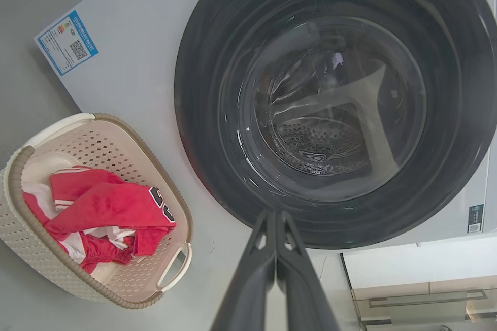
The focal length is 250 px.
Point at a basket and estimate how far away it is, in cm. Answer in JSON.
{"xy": [88, 139], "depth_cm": 40.5}
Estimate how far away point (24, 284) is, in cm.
33.8
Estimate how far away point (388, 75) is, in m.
0.37
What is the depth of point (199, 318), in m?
0.68
